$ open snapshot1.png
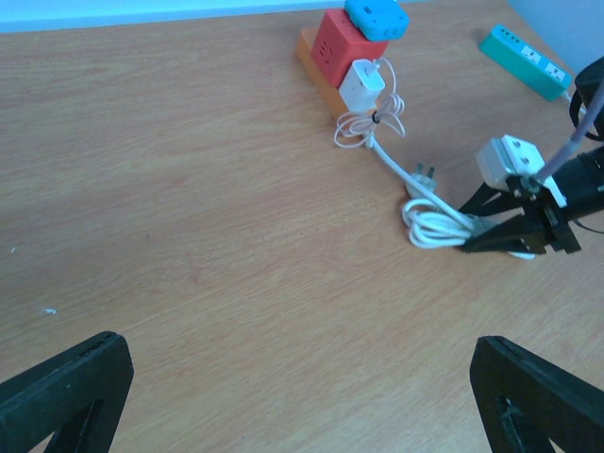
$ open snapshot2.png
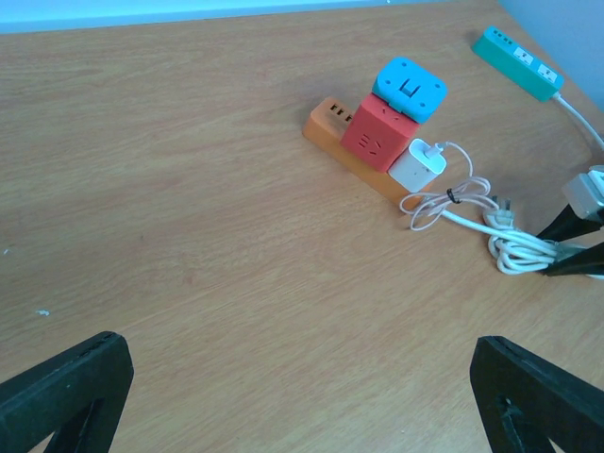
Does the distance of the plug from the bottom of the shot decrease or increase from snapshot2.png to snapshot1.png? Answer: Increase
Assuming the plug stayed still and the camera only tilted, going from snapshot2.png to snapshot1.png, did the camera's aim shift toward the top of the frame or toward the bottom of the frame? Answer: Toward the bottom of the frame
